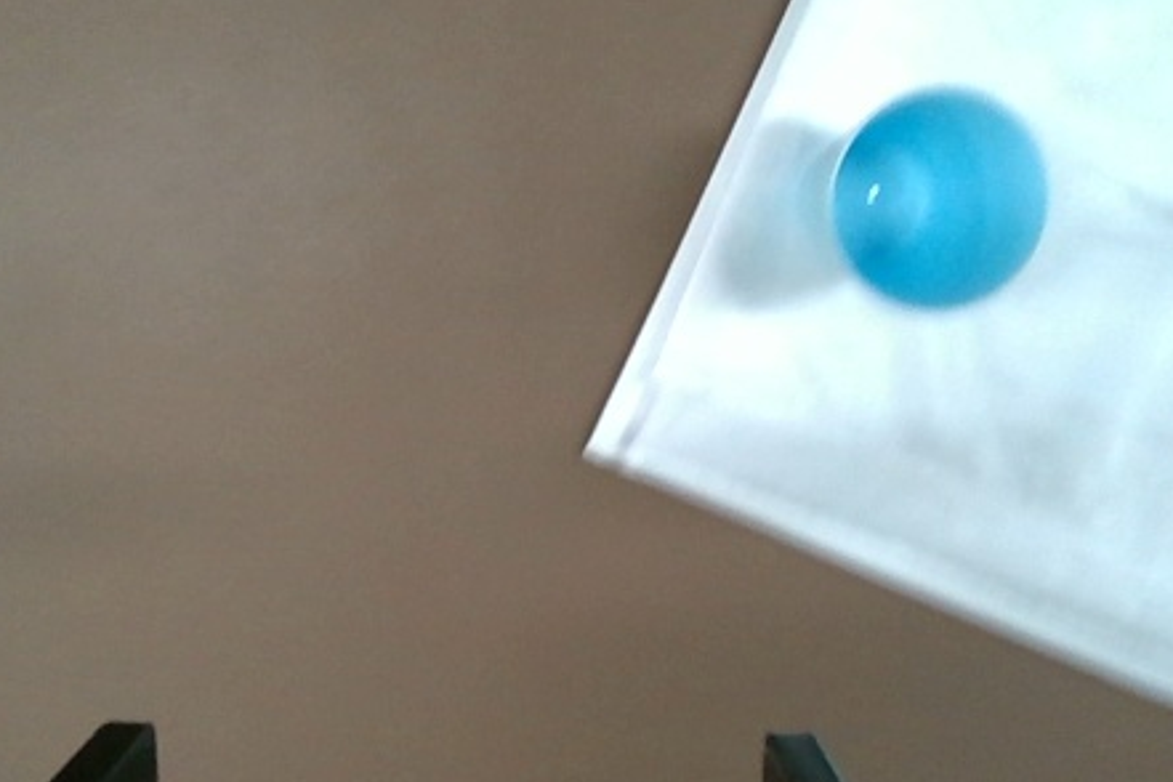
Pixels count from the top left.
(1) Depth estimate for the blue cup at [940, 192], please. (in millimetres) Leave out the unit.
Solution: 409
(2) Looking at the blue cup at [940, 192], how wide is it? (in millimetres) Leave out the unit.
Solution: 79
